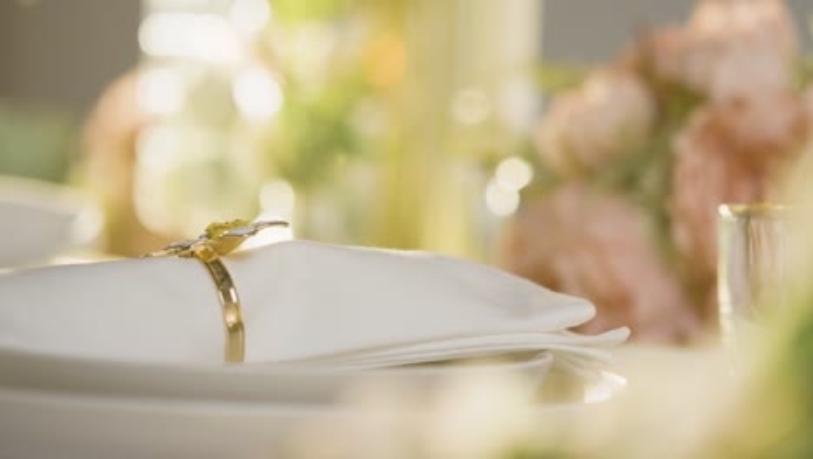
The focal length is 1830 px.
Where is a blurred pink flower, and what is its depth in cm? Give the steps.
Position in the image: (728, 167)
Edges: (676, 247), (775, 94)
Size in the image = sqrt((775 - 676)^2 + (247 - 94)^2) = 182 px
True size: about 8.7 cm
Depth = focal length * true size / size in the image = 1830 * 8.7 / 182 = 87.5 cm
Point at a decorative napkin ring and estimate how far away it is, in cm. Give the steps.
Position in the image: (219, 273)
Edges: (214, 223), (235, 360)
Size in the image = sqrt((235 - 214)^2 + (360 - 223)^2) = 139 px
True size: about 4.6 cm
Depth = focal length * true size / size in the image = 1830 * 4.6 / 139 = 60.6 cm
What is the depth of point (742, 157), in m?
0.885
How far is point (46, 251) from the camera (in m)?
1.074
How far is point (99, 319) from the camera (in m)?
0.576
